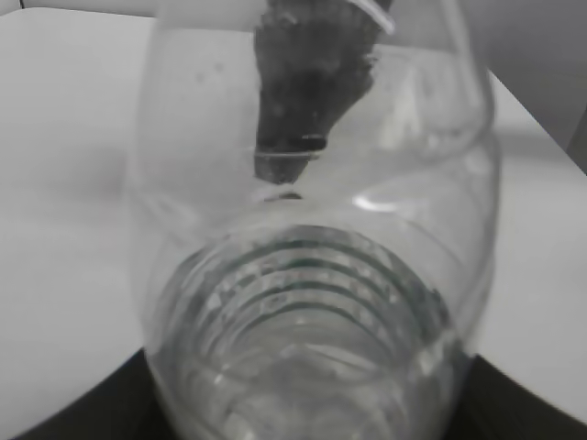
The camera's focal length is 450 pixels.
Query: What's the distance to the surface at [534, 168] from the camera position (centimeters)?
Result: 31 cm.
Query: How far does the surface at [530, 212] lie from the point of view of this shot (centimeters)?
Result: 26 cm.
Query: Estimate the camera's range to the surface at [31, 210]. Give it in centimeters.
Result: 23 cm.
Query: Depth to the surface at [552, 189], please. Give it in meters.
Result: 0.29 m.
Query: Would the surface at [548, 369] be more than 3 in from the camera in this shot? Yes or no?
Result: Yes.
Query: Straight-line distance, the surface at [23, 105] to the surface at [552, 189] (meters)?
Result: 0.37 m.
